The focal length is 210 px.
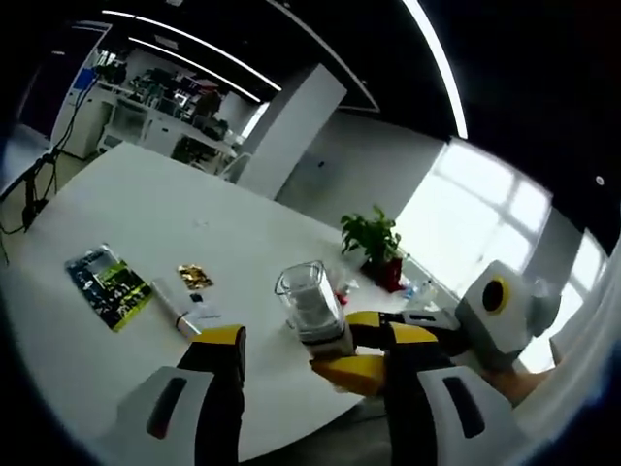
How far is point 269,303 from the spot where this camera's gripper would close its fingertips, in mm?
364

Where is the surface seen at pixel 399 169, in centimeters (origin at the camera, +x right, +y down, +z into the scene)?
(120.7, -91.3, 267.6)

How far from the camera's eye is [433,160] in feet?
7.769

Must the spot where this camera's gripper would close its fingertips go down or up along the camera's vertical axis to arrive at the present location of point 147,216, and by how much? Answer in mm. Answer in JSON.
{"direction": "up", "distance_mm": 92}

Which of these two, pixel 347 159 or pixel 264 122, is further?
pixel 347 159

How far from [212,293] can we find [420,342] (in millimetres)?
391

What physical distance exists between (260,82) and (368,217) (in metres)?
4.686

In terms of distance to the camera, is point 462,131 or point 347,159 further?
point 347,159

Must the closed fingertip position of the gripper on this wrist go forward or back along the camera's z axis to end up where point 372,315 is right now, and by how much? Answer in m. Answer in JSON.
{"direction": "forward", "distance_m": 0.029}

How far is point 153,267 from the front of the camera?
30.4 centimetres

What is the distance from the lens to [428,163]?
2410 mm

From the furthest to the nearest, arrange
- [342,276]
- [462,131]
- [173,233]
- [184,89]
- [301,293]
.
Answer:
1. [184,89]
2. [462,131]
3. [173,233]
4. [342,276]
5. [301,293]

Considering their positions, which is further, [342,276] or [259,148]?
[259,148]

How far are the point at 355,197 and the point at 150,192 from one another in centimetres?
282.5

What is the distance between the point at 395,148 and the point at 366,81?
47.37 inches

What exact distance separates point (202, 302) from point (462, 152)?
3085mm

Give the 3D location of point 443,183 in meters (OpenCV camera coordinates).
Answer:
(1.689, -0.658, 2.259)

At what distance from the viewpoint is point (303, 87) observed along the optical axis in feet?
8.013

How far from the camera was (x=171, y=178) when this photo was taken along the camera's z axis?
670 mm

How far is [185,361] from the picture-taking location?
61mm

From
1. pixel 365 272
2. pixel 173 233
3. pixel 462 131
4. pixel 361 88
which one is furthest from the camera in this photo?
pixel 361 88

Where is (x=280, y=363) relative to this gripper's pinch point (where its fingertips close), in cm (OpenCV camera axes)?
(-5.9, 18.4, 19.0)

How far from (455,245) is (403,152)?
1513mm

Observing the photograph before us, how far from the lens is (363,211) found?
9.588 ft

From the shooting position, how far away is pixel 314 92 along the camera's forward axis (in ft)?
8.432

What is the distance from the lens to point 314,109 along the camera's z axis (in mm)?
2745

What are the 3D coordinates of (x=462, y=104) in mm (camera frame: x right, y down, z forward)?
(1536, -1342, 1406)
